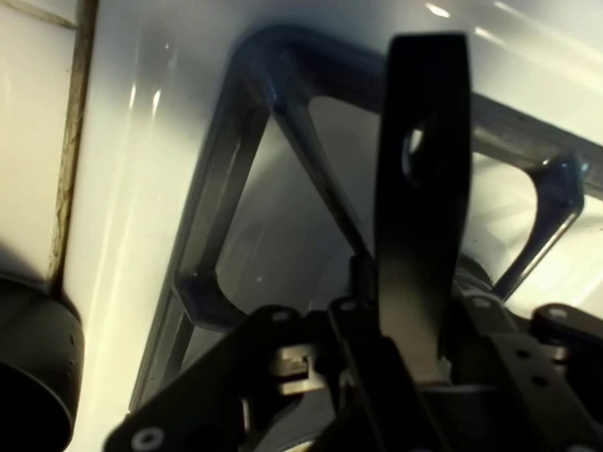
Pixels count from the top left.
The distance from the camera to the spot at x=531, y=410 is 8 cm.
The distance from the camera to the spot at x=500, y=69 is 16 cm.
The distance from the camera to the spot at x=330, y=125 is 18 cm.
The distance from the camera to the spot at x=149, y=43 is 15 cm.
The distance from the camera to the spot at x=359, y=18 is 15 cm.
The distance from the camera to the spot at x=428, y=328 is 13 cm.
